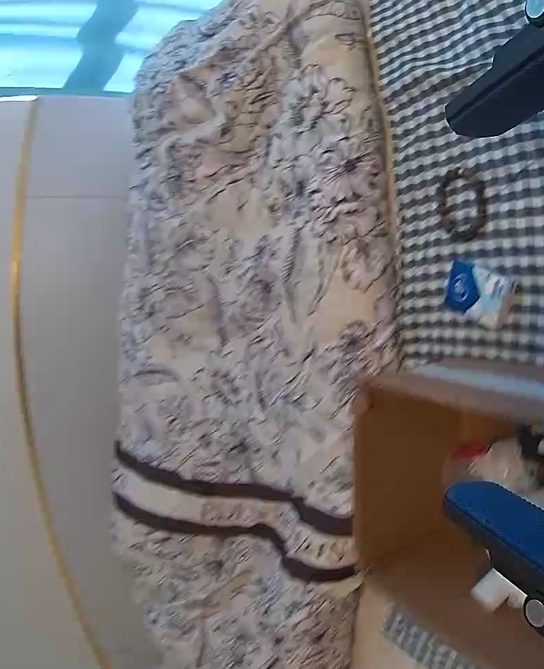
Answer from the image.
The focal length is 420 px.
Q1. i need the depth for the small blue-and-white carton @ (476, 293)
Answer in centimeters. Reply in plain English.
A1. 38.5 cm from the camera.

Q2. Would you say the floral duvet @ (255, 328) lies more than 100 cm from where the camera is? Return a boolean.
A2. False

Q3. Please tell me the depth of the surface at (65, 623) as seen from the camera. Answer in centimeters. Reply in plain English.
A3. Its depth is about 113.5 cm.

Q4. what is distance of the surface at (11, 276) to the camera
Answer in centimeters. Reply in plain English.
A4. About 105.2 cm from the camera.

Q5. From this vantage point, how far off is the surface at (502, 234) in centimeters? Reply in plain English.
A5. Maybe 36.5 cm.

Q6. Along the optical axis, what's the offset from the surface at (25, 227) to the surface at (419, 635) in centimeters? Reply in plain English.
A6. Something like -57.4 cm.

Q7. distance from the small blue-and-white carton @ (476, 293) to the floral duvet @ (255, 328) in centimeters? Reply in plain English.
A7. roughly 37.2 cm

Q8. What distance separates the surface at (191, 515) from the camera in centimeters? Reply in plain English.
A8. That's 75.5 cm.

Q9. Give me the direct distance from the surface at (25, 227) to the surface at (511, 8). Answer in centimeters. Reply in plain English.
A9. Roughly 124.1 cm in a straight line.

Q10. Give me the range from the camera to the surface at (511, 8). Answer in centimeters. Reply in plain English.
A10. Roughly 28.6 cm.

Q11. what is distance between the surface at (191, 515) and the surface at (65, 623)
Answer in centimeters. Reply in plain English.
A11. Straight line: 102.7 cm.

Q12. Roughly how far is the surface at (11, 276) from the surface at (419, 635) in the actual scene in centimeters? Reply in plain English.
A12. About 127.9 cm, straight-line.

